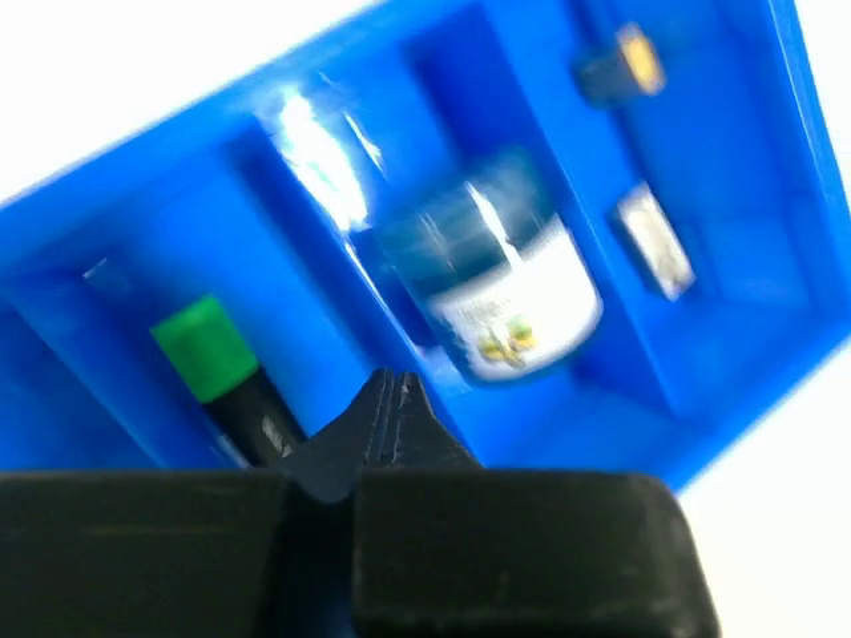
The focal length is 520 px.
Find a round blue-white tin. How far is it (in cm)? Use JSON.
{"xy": [499, 286], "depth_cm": 17.5}
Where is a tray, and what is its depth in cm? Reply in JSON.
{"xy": [745, 386], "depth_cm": 21.4}
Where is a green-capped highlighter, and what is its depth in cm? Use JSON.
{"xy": [213, 359], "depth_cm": 19.2}
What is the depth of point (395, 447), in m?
0.09
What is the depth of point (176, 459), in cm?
16.6
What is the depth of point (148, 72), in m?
0.19
